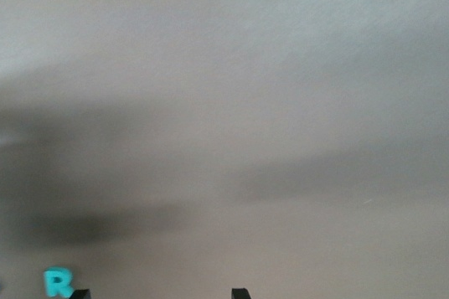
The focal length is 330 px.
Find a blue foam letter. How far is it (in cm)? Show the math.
Position in the image: (59, 277)
Opposite edges: (45, 282), (69, 282)
Apparent size = 69 - 45 = 24 px
Actual size ≈ 2.6 cm
Depth = focal length * actual size / apparent size = 330 * 2.6 / 24 = 35.8 cm
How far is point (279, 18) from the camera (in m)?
0.26
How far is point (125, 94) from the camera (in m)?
0.28
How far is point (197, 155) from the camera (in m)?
0.30
